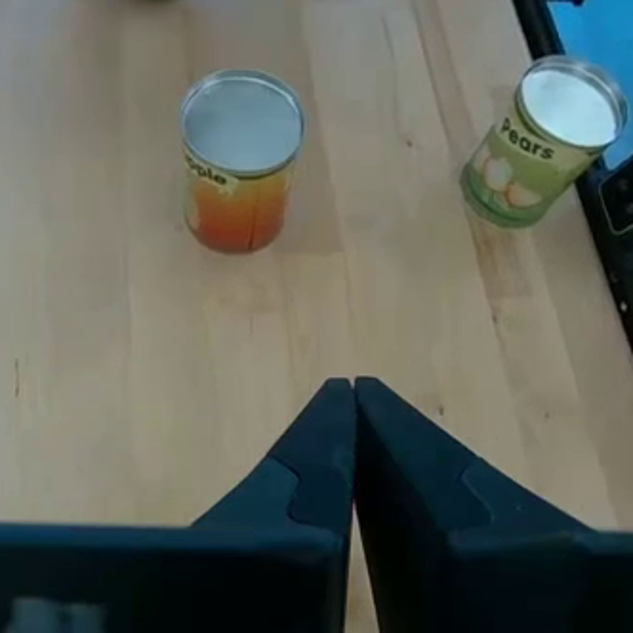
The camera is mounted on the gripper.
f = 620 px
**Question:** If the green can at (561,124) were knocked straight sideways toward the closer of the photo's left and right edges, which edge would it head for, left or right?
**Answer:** Right

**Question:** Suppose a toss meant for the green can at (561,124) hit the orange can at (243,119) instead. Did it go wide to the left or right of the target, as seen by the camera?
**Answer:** Left

